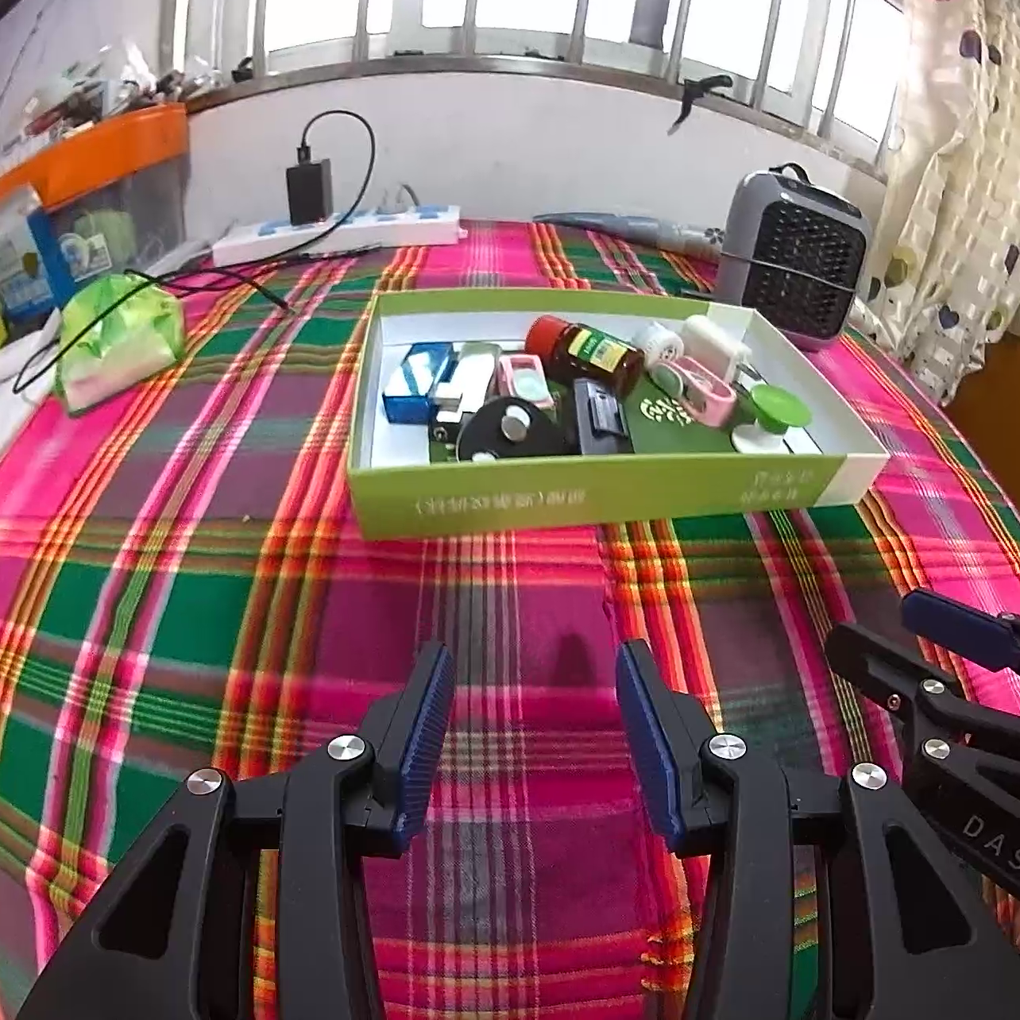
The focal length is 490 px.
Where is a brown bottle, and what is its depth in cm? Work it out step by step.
Location: (573, 351)
Endpoints: (526, 340), (642, 374)
Span in the image = √((642 - 526)² + (374 - 340)²) = 121 px
Actual span ≈ 6.1 cm
Distance = focal length · actual span / span in the image = 490 · 6.1 / 121 = 24.7 cm
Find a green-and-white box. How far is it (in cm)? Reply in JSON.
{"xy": [402, 494], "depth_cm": 15.5}
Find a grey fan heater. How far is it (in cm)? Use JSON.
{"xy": [794, 243], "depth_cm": 26.7}
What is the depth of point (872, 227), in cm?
58.7
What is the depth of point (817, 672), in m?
0.153
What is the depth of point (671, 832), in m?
0.066
